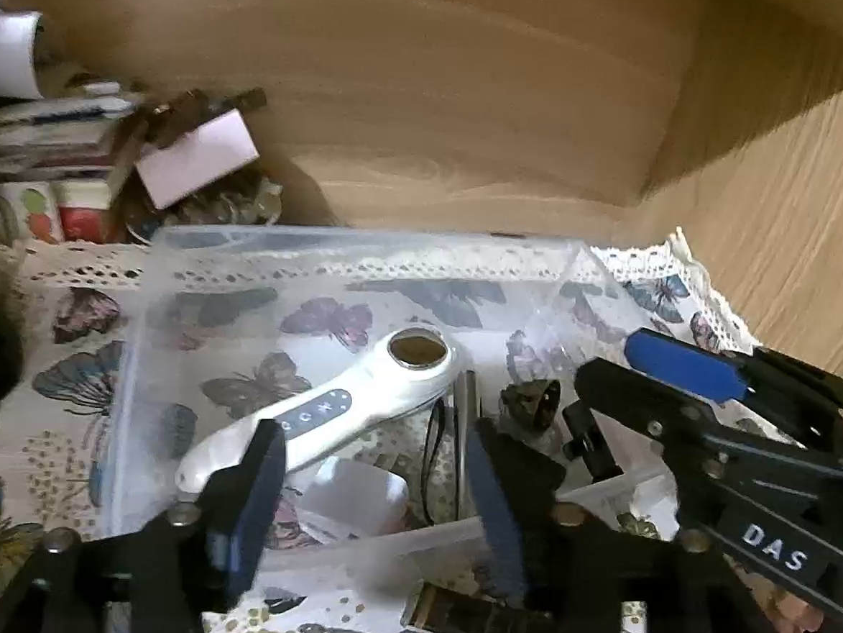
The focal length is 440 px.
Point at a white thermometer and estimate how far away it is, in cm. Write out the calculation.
Pixel: (410, 364)
Edge pixels: (304, 392), (334, 447)
Apparent size = √((334 − 304)² + (447 − 392)²) = 63 px
Real size ≈ 3.0 cm
Depth = focal length × real size / apparent size = 440 × 3.0 / 63 = 21.0 cm
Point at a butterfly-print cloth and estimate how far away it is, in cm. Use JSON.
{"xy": [23, 471], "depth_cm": 15.4}
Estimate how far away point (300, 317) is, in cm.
27.5
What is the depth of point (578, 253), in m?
0.267
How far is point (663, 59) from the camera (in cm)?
32.7
